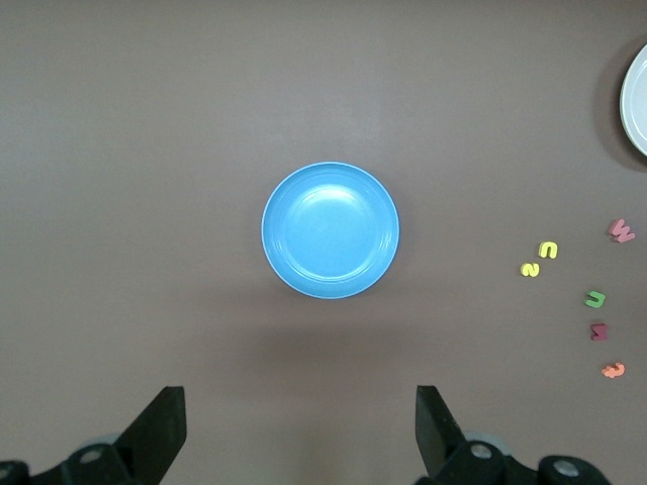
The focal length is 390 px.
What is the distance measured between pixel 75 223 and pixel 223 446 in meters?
0.420

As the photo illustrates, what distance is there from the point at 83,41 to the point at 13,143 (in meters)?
0.183

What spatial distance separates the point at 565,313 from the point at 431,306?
21.0 centimetres

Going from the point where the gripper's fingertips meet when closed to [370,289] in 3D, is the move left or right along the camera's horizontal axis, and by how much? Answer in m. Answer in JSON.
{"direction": "right", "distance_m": 0.077}

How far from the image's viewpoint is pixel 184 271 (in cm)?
59.6

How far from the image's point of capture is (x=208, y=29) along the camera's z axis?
0.551m

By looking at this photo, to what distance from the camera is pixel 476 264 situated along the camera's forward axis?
592 mm

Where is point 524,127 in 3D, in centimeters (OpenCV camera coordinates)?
(28.7, -17.3, 56.6)

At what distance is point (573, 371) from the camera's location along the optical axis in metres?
0.613

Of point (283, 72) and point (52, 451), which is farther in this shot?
point (52, 451)

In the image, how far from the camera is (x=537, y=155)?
57.1cm

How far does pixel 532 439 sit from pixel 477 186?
41.8cm

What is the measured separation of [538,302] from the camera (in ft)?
1.966

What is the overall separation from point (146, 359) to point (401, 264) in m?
0.427

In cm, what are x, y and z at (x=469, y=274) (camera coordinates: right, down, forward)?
(21.7, 4.2, 59.4)

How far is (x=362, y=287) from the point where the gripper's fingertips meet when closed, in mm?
413

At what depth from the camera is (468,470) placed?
0.318 ft

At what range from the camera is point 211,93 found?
56.3 cm

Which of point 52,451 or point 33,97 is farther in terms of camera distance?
point 52,451

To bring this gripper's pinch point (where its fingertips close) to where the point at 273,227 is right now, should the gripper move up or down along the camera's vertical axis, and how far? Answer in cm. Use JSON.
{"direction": "up", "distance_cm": 9.0}

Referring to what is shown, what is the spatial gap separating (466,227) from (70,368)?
0.657 m

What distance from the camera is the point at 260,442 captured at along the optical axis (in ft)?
2.073

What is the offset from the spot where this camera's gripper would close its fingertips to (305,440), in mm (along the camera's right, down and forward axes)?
(-23, 250, 466)

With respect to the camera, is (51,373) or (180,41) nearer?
(180,41)

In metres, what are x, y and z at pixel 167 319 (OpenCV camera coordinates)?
(-0.247, 0.113, 0.606)
